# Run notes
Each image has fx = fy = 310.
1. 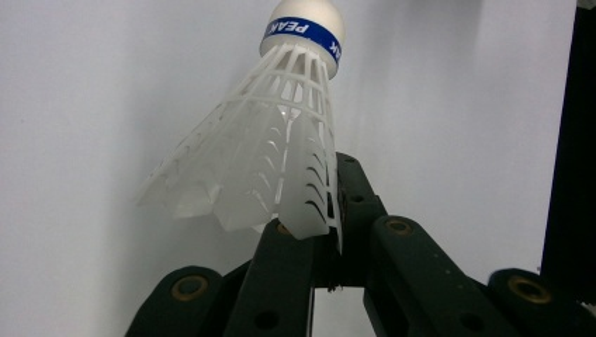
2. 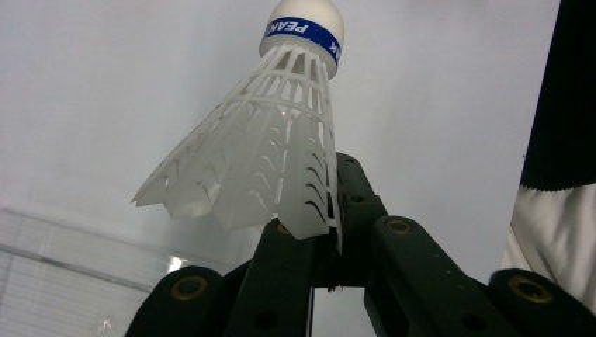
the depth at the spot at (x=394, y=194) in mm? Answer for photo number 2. The scene depth at the spot at (x=394, y=194) is 256 millimetres.
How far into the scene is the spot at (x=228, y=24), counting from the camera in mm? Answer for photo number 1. The distance from the camera to the spot at (x=228, y=24) is 182 millimetres.
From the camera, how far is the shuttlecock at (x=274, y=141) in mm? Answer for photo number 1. The range from the camera to the shuttlecock at (x=274, y=141) is 81 millimetres.
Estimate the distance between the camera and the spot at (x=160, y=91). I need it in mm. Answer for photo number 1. The camera sees the spot at (x=160, y=91) at a depth of 181 millimetres.
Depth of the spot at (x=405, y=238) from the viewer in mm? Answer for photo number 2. The camera sees the spot at (x=405, y=238) at a depth of 70 millimetres.
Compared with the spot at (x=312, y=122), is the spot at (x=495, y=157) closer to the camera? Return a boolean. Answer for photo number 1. False
